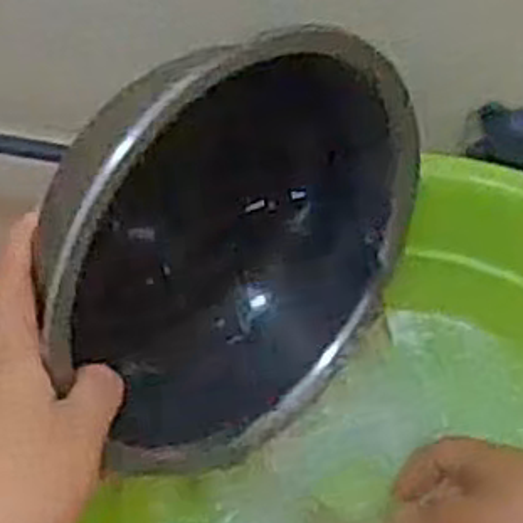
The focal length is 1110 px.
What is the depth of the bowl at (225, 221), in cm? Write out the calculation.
Edges: (225, 42), (225, 465)
Actual size ≈ 19.4 cm
Size in pixels = 465 − 42 = 423 px
Depth = focal length × actual size / size in pixels = 1110 × 19.4 / 423 = 50.9 cm
